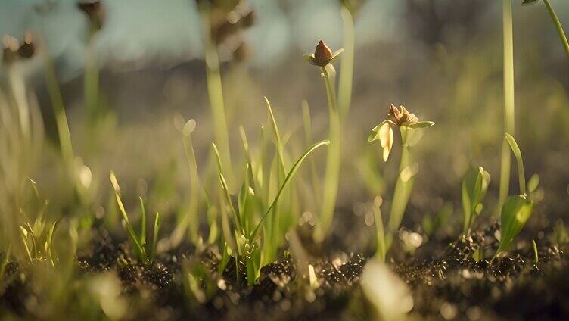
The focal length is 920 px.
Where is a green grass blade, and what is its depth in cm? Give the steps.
Pixel: (286, 182)
Edge pixels: (249, 241), (323, 140)
Apparent size = √((323 - 249)² + (241 - 140)²) = 125 px
Physical size ≈ 4.2 cm
Distance from the camera = focal length · physical size / apparent size = 920 · 4.2 / 125 = 30.9 cm
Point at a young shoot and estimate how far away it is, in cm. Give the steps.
Pixel: (404, 168)
Edge pixels: (383, 257), (401, 106)
Apparent size = √((401 - 383)² + (257 - 106)²) = 152 px
Physical size ≈ 5.6 cm
Distance from the camera = focal length · physical size / apparent size = 920 · 5.6 / 152 = 33.9 cm
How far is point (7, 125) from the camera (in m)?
0.350
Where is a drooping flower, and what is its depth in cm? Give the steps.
Pixel: (395, 121)
Edge pixels: (370, 141), (414, 114)
Apparent size = √((414 - 370)² + (141 - 114)²) = 52 px
Physical size ≈ 1.8 cm
Distance from the camera = focal length · physical size / apparent size = 920 · 1.8 / 52 = 31.8 cm
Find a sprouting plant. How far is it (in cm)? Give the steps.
Pixel: (334, 135)
Edge pixels: (321, 40), (322, 238)
Apparent size = √((322 - 321)² + (238 - 40)²) = 198 px
Physical size ≈ 7.5 cm
Distance from the camera = focal length · physical size / apparent size = 920 · 7.5 / 198 = 34.8 cm
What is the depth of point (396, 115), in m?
0.310
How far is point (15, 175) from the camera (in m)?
0.334
